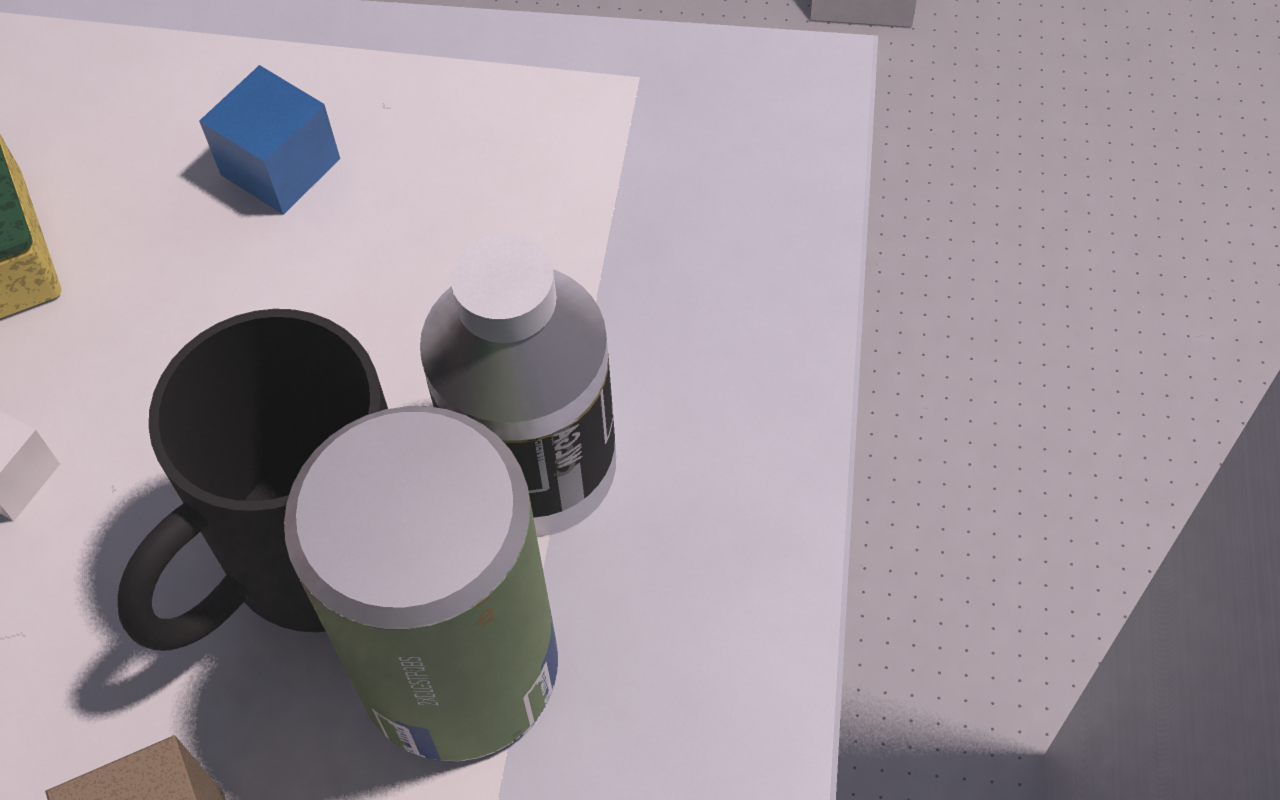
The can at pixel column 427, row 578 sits 43.1 centimeters from the camera.
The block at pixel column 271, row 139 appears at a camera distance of 61.7 centimeters.
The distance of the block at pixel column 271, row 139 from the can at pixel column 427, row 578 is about 24.8 centimeters.
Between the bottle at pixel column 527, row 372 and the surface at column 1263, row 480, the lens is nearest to the bottle at pixel column 527, row 372.
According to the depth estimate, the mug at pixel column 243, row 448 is 55.7 centimeters from the camera.
